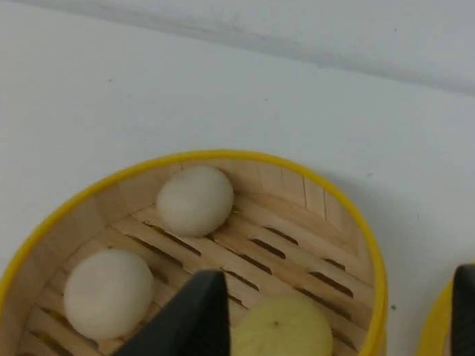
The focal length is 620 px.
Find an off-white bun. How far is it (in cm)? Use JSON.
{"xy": [197, 194], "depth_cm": 40.8}
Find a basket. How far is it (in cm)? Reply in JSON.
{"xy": [293, 245], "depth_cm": 42.1}
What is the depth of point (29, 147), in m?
0.55
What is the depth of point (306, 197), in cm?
43.2
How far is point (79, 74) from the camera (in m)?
0.64
